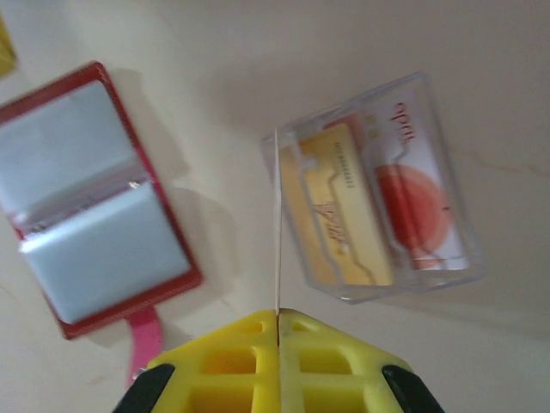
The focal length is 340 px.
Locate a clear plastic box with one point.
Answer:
[404,279]

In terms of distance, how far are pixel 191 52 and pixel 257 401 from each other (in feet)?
0.695

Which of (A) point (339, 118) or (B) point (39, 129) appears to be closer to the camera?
(A) point (339, 118)

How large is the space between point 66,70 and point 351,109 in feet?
0.598

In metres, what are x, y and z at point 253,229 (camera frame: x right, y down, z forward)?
(-0.013, 0.015, 0.224)

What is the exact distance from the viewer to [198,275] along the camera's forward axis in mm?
225

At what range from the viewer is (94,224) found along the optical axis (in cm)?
21.7

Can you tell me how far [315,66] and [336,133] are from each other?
0.063 metres

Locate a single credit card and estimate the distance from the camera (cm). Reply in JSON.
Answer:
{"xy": [277, 216], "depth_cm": 22.3}

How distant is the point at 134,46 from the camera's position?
0.701 feet

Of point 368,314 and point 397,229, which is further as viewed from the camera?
point 368,314

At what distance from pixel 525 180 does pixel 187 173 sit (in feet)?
0.722

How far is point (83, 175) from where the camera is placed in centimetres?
21.5

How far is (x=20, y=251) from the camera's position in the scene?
0.750 ft

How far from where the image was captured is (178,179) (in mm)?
222

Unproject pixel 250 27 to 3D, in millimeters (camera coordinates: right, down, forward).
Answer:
(-14, -113, 211)

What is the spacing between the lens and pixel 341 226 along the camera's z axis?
19.1 cm

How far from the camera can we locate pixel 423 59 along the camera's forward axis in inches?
8.32
